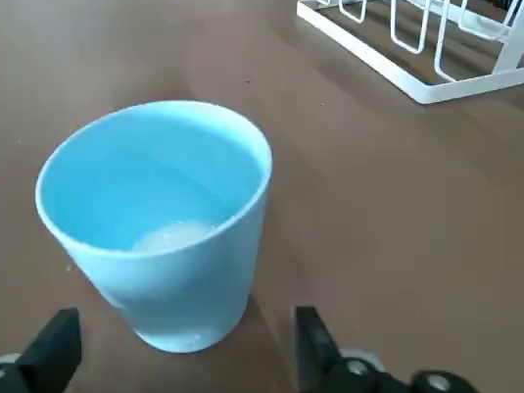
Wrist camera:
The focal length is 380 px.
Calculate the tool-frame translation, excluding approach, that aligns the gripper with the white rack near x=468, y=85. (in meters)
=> In the gripper's frame, pointing the fingers straight at the white rack near x=468, y=85 calls for a shift of 0.200 meters right and 0.108 meters up.
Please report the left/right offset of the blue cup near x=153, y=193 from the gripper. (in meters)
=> Roughly 0.018 meters left for the blue cup near x=153, y=193.
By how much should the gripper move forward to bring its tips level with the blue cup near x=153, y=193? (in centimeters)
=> I'd say 2.2 centimeters.
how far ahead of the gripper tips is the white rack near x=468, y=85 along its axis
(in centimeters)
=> 13.9 centimeters along the approach axis.
